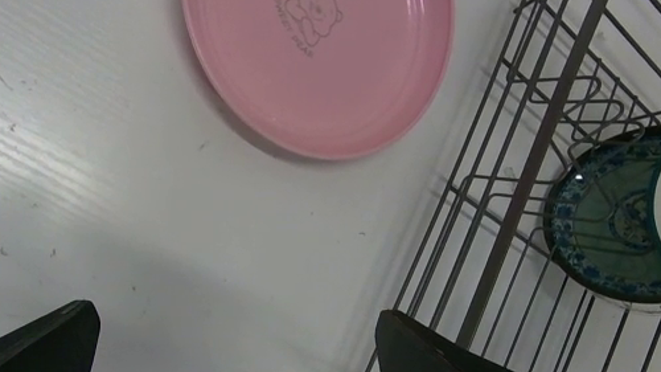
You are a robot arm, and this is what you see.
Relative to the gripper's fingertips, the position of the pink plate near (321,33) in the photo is higher.
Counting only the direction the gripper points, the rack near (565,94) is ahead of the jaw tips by 18 centimetres.
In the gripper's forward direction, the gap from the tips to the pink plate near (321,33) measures 25 centimetres.
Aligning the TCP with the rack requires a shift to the right.
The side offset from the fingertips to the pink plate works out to 5 centimetres right.
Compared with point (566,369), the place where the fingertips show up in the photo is higher.
